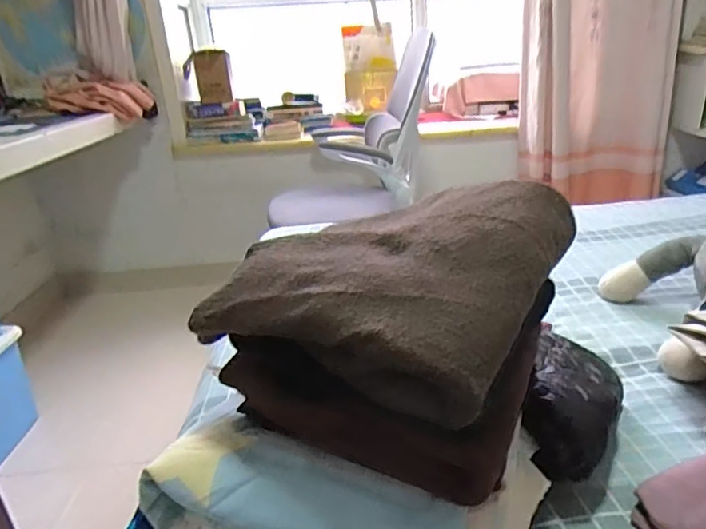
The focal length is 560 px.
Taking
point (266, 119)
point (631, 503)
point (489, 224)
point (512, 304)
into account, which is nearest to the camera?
point (512, 304)

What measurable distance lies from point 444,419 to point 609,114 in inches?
82.70

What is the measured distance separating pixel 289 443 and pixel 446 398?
229mm

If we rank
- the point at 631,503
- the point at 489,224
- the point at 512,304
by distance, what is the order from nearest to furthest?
the point at 512,304, the point at 489,224, the point at 631,503

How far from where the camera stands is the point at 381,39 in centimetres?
255.0

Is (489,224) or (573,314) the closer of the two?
(489,224)

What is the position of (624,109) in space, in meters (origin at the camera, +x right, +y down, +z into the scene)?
(1.047, -0.597, 2.111)

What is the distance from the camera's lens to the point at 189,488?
1.658ft

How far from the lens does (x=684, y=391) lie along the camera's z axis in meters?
0.77

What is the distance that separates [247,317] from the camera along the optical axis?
48.3 centimetres

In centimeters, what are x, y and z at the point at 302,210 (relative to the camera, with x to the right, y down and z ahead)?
(-16.2, -17.7, 189.4)

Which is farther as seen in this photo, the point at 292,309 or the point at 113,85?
the point at 113,85

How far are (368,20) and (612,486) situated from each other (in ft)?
7.92

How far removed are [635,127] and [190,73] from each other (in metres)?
1.73

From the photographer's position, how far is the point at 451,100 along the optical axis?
97.37 inches

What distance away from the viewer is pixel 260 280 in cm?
51.3

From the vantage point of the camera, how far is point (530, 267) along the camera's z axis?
1.483 ft

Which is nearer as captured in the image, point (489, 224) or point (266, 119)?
point (489, 224)

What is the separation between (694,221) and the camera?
54.77 inches

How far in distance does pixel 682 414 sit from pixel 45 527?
4.315ft

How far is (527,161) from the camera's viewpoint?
2171 millimetres

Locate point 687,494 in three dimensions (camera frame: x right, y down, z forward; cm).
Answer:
(34.5, 23.7, 54.0)

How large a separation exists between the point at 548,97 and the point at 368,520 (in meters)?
1.90
